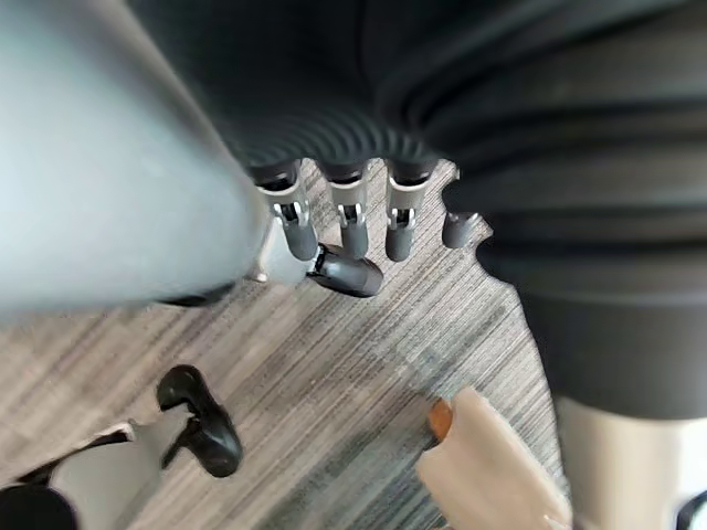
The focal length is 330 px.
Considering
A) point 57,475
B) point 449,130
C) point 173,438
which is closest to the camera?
point 449,130

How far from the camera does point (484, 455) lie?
42.2 centimetres

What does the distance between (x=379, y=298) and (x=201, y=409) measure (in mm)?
330

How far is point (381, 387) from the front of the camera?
56.6cm

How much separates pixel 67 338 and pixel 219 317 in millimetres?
233

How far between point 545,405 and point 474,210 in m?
0.662

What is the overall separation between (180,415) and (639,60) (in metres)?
0.605

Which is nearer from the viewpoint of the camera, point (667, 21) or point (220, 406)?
point (667, 21)

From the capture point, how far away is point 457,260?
56.6 cm

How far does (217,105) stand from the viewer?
2.87 inches

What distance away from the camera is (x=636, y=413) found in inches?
2.47

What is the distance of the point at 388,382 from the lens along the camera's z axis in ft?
1.860

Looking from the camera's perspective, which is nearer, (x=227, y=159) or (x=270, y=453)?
(x=227, y=159)

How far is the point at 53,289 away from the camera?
0.396 feet

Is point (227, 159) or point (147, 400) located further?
point (147, 400)

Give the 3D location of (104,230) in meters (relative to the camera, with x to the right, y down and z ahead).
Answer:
(-0.094, -0.016, 0.122)

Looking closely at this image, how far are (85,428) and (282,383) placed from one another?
31.8cm

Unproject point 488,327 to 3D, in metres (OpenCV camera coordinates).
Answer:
(0.219, 0.090, 0.580)

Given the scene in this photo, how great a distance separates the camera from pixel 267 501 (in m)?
0.566

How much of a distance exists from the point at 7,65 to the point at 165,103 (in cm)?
4.7

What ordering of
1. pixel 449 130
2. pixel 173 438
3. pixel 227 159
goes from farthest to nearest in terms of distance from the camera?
1. pixel 173 438
2. pixel 227 159
3. pixel 449 130

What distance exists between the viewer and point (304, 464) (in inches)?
22.24

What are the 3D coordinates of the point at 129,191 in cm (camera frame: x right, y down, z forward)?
(-8.6, -3.1, 12.4)
